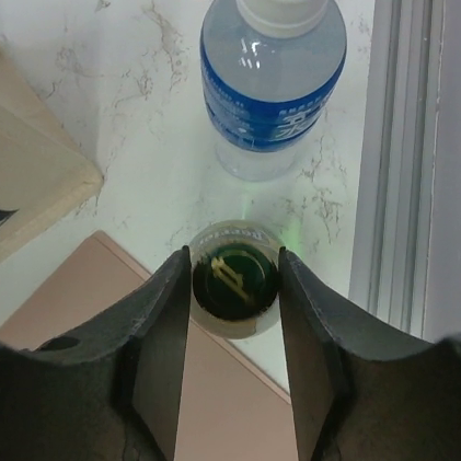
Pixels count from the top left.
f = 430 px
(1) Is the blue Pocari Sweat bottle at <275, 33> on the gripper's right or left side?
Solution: Hmm, right.
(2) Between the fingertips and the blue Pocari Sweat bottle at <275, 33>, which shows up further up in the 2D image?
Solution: In the 2D image, the blue Pocari Sweat bottle at <275, 33> appears further up.
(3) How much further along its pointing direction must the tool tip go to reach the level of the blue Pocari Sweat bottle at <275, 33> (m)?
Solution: 0.055 meters from the fingertips.
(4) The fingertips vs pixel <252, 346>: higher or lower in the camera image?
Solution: In the camera image, the fingertips appear higher than pixel <252, 346>.
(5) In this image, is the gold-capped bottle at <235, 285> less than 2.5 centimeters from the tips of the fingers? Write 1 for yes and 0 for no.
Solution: 1
